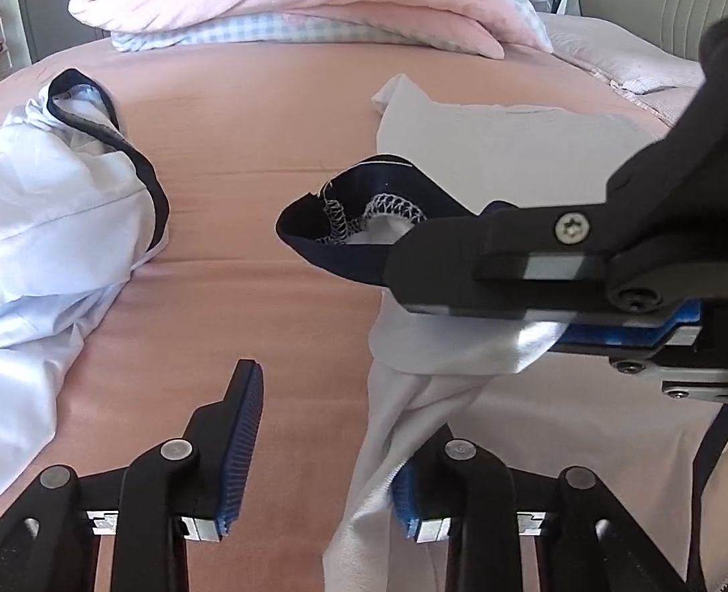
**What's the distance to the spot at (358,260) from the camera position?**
It's roughly 9.9cm from the lens.

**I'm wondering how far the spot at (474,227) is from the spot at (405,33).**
I get 74.5cm.

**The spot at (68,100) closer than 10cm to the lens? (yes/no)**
No.

